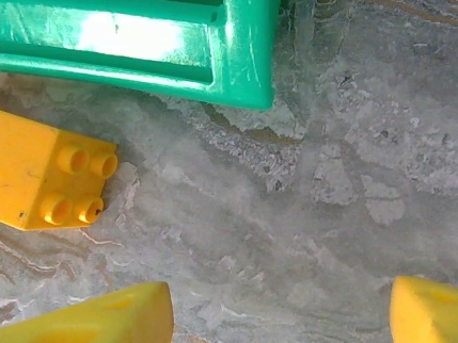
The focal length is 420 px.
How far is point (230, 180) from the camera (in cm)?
14.3
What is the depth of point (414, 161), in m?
0.132
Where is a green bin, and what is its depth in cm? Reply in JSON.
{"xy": [242, 15], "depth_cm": 9.7}
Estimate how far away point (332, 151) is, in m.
0.138
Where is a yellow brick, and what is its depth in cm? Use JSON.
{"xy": [25, 168], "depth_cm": 12.4}
